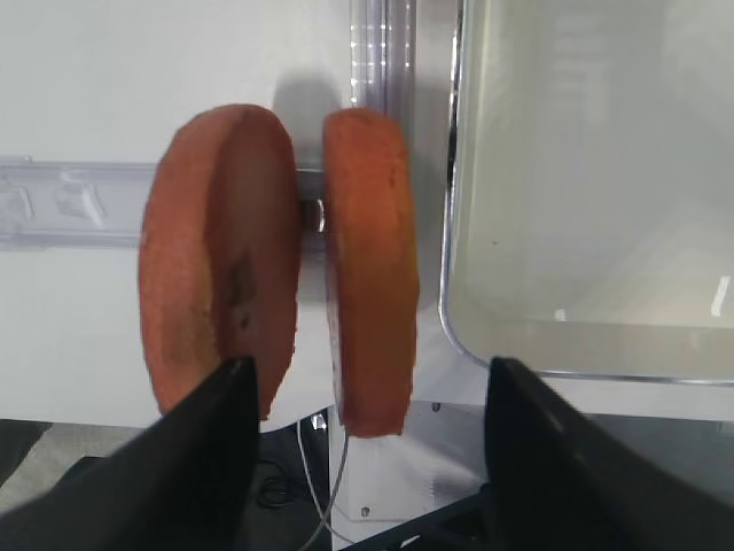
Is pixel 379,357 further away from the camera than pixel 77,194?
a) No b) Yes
a

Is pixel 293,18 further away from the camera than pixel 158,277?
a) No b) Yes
b

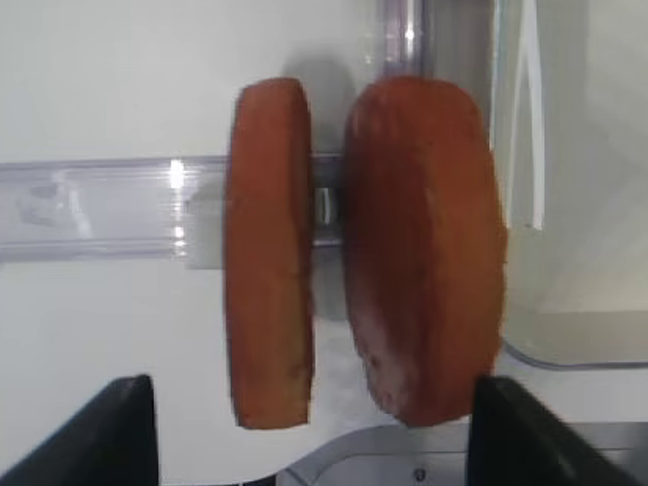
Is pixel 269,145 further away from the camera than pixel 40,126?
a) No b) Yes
a

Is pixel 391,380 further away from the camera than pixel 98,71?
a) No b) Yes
a

